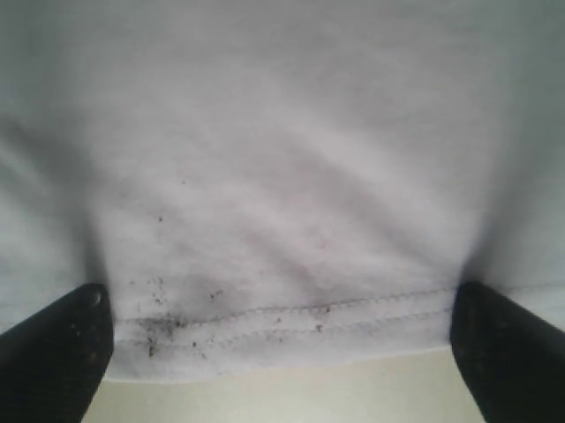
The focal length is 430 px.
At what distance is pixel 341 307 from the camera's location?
12.6 centimetres

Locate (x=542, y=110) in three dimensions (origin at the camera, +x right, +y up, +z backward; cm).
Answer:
(6.2, 2.0, -10.4)

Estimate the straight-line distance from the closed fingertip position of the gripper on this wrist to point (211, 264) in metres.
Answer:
0.025

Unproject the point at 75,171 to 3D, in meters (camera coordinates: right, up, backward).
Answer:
(-0.054, 0.006, -0.115)

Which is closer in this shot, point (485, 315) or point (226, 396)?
point (485, 315)

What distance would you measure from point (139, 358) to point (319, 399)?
0.057 metres

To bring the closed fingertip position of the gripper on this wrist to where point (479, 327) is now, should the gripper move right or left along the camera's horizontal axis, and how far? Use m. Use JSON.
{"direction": "right", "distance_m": 0.047}

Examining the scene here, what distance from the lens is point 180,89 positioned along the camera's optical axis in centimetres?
10.6

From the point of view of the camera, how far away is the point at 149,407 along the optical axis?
141 millimetres

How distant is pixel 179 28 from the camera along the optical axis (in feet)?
0.332

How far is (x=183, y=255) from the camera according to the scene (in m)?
0.122

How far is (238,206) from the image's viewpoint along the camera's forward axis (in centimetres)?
11.6

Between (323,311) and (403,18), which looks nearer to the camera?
(403,18)

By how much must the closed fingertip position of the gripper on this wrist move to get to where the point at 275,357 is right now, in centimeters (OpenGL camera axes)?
(-0.3, -1.5, -1.0)

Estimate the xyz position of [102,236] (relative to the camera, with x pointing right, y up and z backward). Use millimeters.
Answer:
(-49, -12, -121)

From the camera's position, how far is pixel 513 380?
0.310 ft

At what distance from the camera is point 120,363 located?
134 mm

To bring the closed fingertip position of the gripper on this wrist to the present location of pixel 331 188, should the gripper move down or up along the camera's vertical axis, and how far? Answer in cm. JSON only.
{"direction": "up", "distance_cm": 3.5}

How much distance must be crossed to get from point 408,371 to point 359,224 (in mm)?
51

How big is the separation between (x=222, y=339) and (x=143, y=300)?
0.026 m

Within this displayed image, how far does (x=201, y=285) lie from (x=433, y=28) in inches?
3.51

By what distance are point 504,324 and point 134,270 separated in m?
0.095

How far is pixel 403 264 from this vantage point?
0.120m

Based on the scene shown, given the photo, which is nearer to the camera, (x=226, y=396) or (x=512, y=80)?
(x=512, y=80)

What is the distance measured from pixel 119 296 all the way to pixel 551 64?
0.127m
